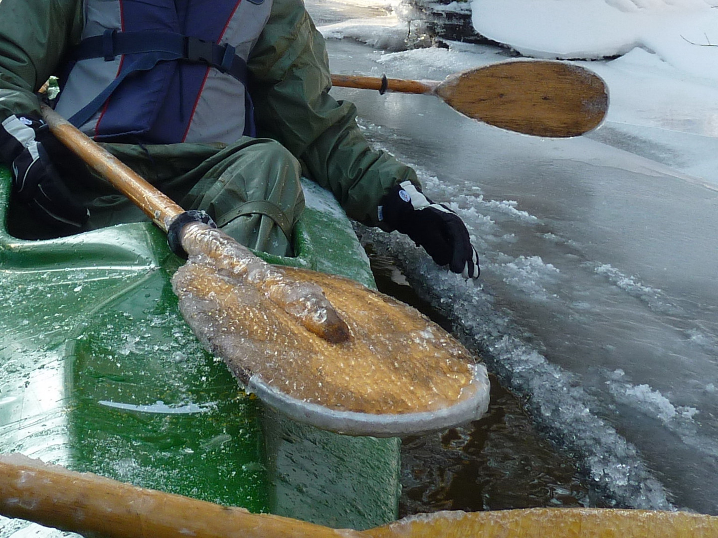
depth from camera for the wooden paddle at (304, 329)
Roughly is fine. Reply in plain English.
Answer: The wooden paddle at (304, 329) is at a depth of 155 centimeters.
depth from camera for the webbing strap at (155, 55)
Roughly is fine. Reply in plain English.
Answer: The webbing strap at (155, 55) is at a depth of 222 centimeters.
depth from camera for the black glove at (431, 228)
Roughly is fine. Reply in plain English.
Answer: The black glove at (431, 228) is at a depth of 243 centimeters.
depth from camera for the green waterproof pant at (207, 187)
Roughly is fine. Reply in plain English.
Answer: The green waterproof pant at (207, 187) is at a depth of 212 centimeters.
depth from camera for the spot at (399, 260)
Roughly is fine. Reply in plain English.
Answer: The spot at (399, 260) is at a depth of 275 centimeters.
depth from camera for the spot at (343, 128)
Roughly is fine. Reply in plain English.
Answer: The spot at (343, 128) is at a depth of 255 centimeters.
